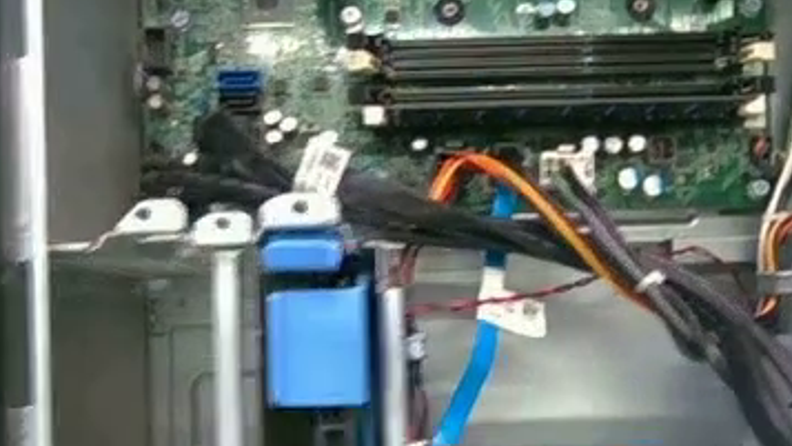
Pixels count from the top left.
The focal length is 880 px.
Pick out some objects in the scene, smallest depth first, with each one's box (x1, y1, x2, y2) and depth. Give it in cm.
1. blue plastic latch: [260, 231, 344, 273], 19.6 cm
2. blue plastic latch: [266, 277, 370, 408], 20.0 cm
3. black cable bundle: [142, 111, 581, 268], 29.4 cm
4. yellow cable: [437, 153, 646, 306], 30.5 cm
5. black memory slot: [382, 87, 748, 131], 32.2 cm
6. black memory slot: [370, 33, 741, 58], 33.5 cm

